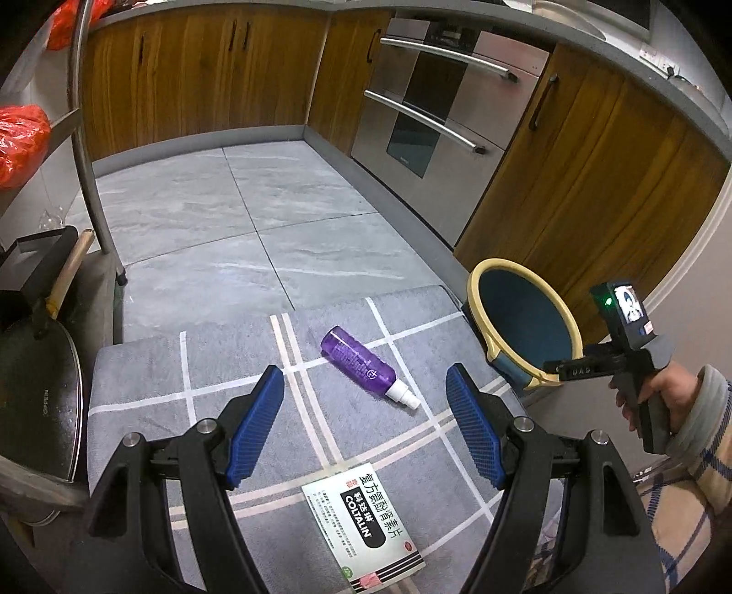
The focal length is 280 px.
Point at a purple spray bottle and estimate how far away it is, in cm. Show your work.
Location: (362, 366)
Endpoints: (324, 336), (416, 409)
Apparent size = sqrt((416 - 324)**2 + (409 - 336)**2) = 117 px
True size ~ 12.8 cm
Depth = focal length * true size / apparent size = 280 * 12.8 / 117 = 30.6 cm
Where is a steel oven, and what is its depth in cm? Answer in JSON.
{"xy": [435, 119], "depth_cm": 64.0}
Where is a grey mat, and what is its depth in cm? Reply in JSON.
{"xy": [206, 411], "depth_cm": 23.6}
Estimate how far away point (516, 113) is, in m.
0.450
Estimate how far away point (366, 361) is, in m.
0.292
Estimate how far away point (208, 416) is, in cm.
23.4
